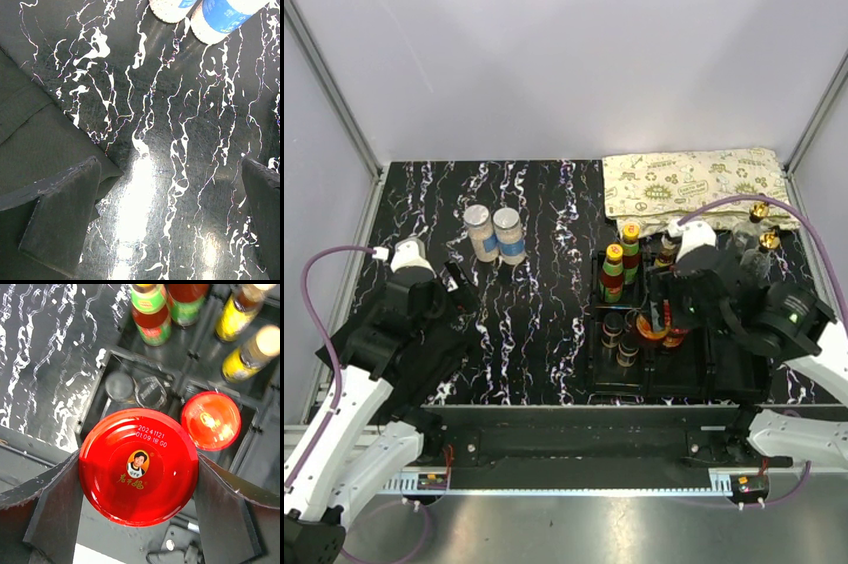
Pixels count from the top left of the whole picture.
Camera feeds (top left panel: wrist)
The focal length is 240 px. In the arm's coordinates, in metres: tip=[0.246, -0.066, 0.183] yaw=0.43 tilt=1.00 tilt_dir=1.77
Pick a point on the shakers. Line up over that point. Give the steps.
Shakers: pixel (234, 10)
Going straight down, the gripper lands at: (128, 159)
Error right in the image ≈ 0.100 m
Error up in the image ≈ 0.172 m
Image right, in the arm's axes = (cos(yaw), sin(yaw)) = (cos(0.43), sin(0.43)) = (0.909, 0.417)
Image up, in the arm's axes = (-sin(yaw), cos(yaw)) = (-0.417, 0.909)
Move = error right × image right + error up × image up = 0.100 × (0.909, 0.417) + 0.172 × (-0.417, 0.909) = (0.019, 0.198) m
New position = tip + move = (0.246, -0.066) + (0.019, 0.198) = (0.265, 0.132) m
Length of the move = √(0.019² + 0.198²) = 0.199 m
Lined up to begin with (within 0.02 m)? 0.199 ≥ 0.02, so no
